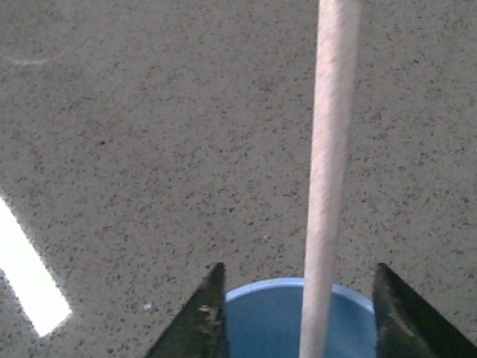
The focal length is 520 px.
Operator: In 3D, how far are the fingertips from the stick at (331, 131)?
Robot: 0.036 metres
